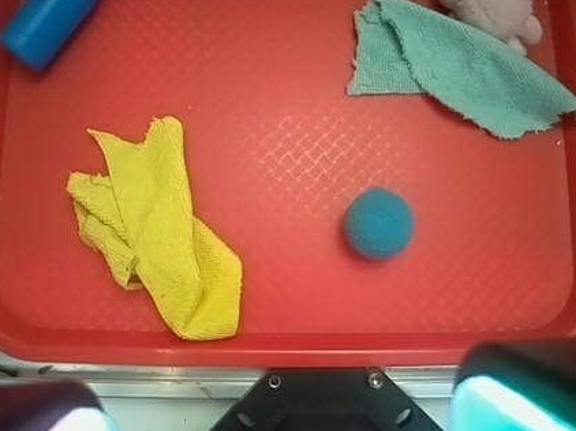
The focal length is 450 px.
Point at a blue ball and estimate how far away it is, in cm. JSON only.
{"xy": [378, 225], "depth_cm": 25.0}
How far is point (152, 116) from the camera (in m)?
0.289
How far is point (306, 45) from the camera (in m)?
0.297
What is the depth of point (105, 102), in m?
0.289
